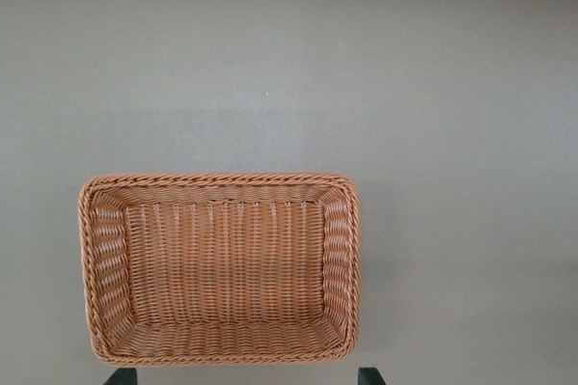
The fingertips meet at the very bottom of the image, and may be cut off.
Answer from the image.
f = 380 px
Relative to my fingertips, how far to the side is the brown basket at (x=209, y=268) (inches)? 3.0 to the left
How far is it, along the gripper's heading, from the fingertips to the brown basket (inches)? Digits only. 13.9
